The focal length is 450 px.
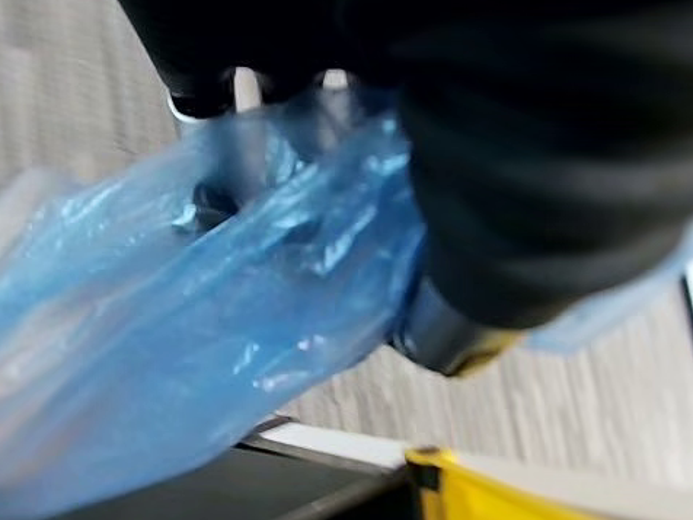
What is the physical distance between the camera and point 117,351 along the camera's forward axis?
126 millimetres

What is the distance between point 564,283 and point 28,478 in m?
0.148

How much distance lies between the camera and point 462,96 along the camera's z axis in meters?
0.057

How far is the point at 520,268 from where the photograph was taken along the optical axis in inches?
2.58

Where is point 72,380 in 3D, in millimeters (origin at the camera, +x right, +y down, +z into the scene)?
(-76, 34, 130)

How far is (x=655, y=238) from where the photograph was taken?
59 mm

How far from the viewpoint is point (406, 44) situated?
59 mm

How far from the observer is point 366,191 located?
0.114 meters

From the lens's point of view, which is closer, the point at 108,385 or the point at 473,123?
the point at 473,123

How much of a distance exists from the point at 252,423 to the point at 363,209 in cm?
6.0

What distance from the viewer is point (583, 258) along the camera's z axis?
0.061 m

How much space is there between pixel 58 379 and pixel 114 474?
1.32 inches

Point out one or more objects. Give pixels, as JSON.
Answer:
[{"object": "blue bag", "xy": [156, 319]}]

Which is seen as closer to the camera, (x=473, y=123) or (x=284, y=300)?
(x=473, y=123)

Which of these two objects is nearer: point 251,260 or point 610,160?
point 610,160

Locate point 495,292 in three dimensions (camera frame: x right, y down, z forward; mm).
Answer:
(24, 5, 72)

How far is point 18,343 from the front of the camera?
133 millimetres

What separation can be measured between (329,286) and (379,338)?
0.017 metres
